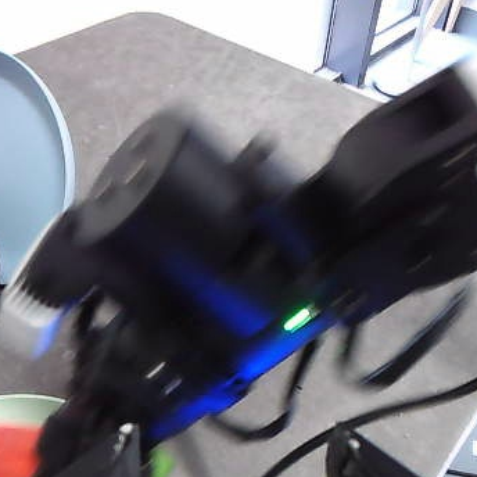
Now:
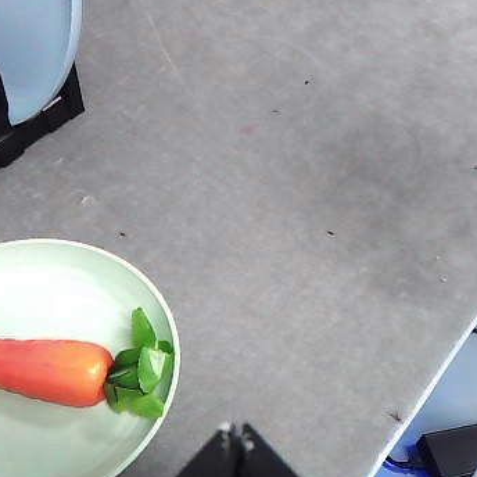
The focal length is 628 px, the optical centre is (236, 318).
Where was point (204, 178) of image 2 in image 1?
hidden
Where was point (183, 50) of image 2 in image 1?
hidden
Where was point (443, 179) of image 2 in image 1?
[402, 338]
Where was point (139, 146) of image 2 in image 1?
hidden
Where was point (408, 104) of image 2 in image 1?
hidden
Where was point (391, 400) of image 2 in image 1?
out of view
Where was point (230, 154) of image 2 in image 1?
hidden
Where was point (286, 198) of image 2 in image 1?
hidden
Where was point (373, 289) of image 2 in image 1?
hidden
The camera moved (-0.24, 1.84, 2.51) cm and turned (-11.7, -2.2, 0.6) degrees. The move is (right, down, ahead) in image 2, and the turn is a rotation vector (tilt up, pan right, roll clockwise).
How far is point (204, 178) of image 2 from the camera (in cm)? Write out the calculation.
Same point in image 1: hidden, so can't triangulate
Depth by eye ~ 51.9 cm
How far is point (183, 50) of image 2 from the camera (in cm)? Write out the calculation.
Same point in image 1: hidden, so can't triangulate
Depth by eye ~ 60.5 cm
